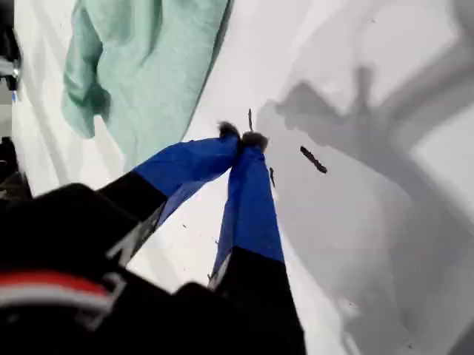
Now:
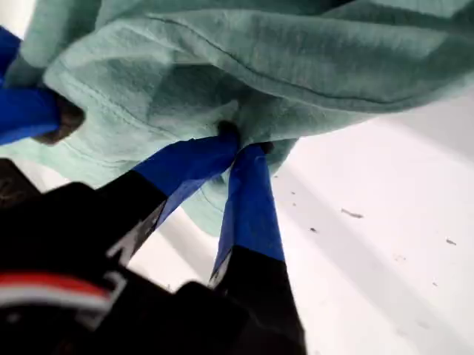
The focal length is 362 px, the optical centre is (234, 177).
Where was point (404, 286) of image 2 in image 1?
[172, 283]
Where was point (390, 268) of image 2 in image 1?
[165, 266]
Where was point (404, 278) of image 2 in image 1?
[171, 274]
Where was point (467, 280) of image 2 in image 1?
[196, 270]
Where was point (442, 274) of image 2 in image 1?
[185, 267]
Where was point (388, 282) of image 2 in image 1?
[166, 280]
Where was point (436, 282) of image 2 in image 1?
[184, 275]
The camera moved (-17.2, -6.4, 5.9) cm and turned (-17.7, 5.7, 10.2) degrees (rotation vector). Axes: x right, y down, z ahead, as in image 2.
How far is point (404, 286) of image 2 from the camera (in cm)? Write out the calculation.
Same point in image 1: (172, 283)
Lens distortion: small
Without the rotation = (172, 283) rotated by (17.7, -5.7, -10.2) degrees = (147, 182)
Shift in x = 147 - 404 = -257 px
Pixels from centre = 147 - 234 = -87 px
Depth = (focal length · move right - pixels from centre · move ahead) / shift = (362 · (-17.2) - (-87) · 5.9) / (-257) = (-6226.4 - (-513.3)) / (-257) = -5713.1 / (-257) = 22.2 cm
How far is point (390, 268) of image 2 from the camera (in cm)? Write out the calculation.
Same point in image 1: (165, 266)
Lens distortion: small
Without the rotation = (165, 266) rotated by (17.7, -5.7, -10.2) degrees = (137, 167)
Shift in x = 137 - 390 = -253 px
Pixels from centre = 137 - 234 = -97 px
Depth = (focal length · move right - pixels from centre · move ahead) / shift = (362 · (-17.2) - (-97) · 5.9) / (-253) = (-6226.4 - (-572.3)) / (-253) = -5654.1 / (-253) = 22.3 cm
